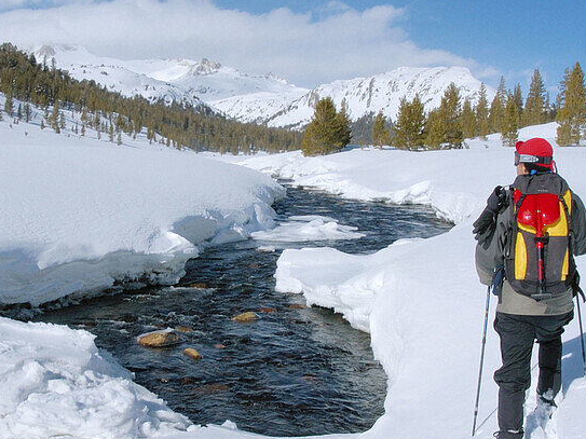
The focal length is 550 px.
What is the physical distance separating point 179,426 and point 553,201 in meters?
4.84

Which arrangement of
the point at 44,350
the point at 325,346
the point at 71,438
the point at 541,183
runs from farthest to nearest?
the point at 325,346 > the point at 44,350 > the point at 71,438 > the point at 541,183

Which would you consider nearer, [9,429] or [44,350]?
[9,429]

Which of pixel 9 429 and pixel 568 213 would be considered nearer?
pixel 568 213

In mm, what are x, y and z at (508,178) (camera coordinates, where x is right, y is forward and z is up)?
(11815, 31993, 2205)

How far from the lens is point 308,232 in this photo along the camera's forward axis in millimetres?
22433

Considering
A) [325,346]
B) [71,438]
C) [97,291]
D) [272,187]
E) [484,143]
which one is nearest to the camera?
[71,438]

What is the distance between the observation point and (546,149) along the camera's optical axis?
4.74 m

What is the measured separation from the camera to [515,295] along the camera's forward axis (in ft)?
15.2

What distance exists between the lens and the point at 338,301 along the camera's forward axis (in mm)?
12928

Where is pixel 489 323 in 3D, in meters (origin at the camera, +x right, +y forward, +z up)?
(2.69, 7.94, -1.46)

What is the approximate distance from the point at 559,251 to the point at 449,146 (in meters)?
68.5

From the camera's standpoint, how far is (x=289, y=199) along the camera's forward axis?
130 ft

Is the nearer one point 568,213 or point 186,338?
point 568,213

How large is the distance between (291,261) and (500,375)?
10.9 metres

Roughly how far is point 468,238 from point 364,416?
6.85 meters

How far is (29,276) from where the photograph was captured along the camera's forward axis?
12002 millimetres

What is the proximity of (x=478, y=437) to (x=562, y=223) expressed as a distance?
1.96 metres

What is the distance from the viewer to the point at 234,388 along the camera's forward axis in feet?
29.8

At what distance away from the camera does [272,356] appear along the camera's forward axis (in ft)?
34.4

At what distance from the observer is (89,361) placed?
781cm

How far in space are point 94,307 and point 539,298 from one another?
10746 mm

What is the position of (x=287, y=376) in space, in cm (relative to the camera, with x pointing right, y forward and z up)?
(-12, 963, -277)
